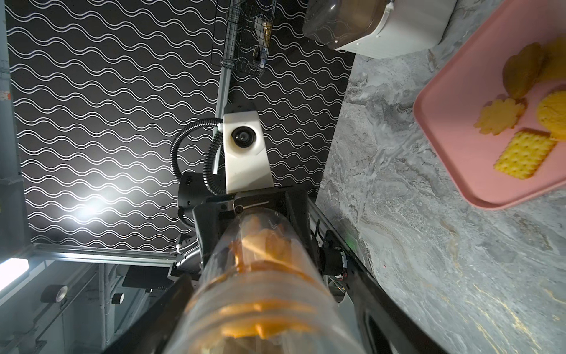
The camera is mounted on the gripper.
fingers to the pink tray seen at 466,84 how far 39.3 centimeters.
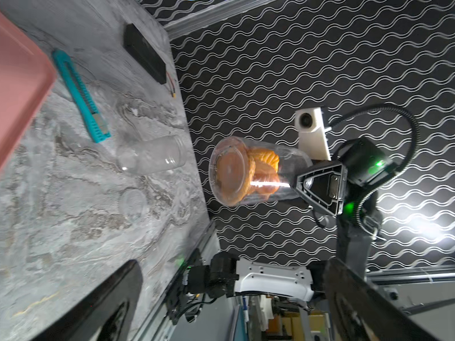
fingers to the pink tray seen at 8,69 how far 35.1 centimeters.
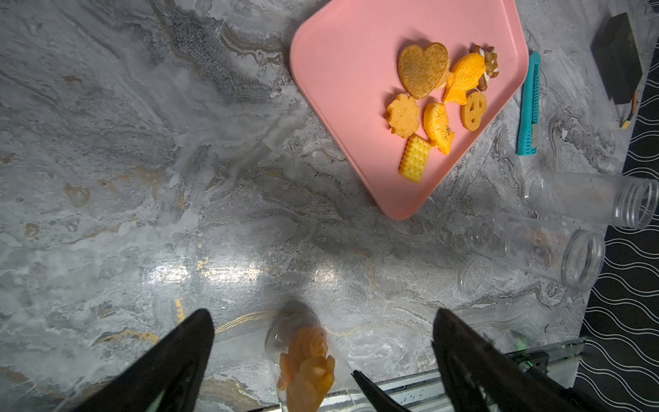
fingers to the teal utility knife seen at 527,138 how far 42.2 centimeters.
